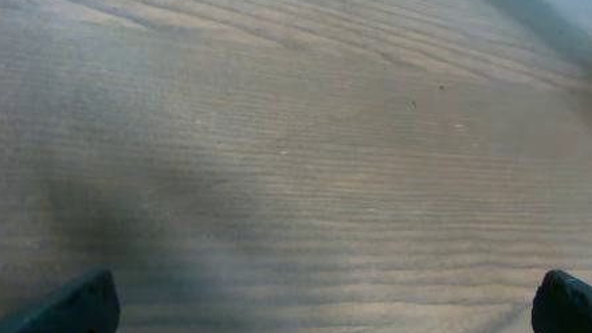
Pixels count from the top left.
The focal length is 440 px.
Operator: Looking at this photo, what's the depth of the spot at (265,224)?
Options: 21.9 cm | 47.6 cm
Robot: 21.9 cm
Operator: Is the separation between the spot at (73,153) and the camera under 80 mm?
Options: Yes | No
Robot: No
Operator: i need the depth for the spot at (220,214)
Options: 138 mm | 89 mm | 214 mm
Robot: 214 mm
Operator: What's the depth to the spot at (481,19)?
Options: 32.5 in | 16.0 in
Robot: 16.0 in
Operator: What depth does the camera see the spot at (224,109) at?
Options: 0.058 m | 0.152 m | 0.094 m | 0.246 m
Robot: 0.246 m
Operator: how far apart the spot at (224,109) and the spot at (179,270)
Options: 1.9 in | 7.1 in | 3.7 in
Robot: 3.7 in
